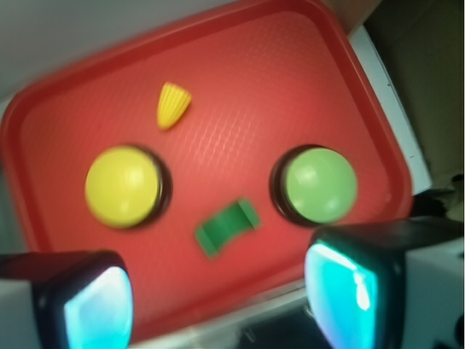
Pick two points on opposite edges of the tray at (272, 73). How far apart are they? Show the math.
Real span ≈ 40.7 cm
Edge pixels: (27, 242), (372, 91)
Span in pixels = sqrt((372 - 27)^2 + (242 - 91)^2) = 377 px
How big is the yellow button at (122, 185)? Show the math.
Real span ≈ 7.9 cm
Edge pixels: (114, 227), (130, 146)
Span in pixels = sqrt((130 - 114)^2 + (227 - 146)^2) = 83 px
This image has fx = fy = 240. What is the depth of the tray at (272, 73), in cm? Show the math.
Depth = focal length * real span / span in pixels = 240 * 40.7 / 377 = 25.9 cm
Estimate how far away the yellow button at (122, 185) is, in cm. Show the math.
Depth = focal length * real span / span in pixels = 240 * 7.9 / 83 = 22.8 cm
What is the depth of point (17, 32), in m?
0.231
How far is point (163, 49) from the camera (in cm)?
26.3
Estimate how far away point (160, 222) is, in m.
0.248
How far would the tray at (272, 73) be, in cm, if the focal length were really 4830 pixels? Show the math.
Depth = focal length * real span / span in pixels = 4830 * 40.7 / 377 = 521.4 cm
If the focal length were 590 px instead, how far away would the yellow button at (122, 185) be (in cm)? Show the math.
Depth = focal length * real span / span in pixels = 590 * 7.9 / 83 = 56.2 cm
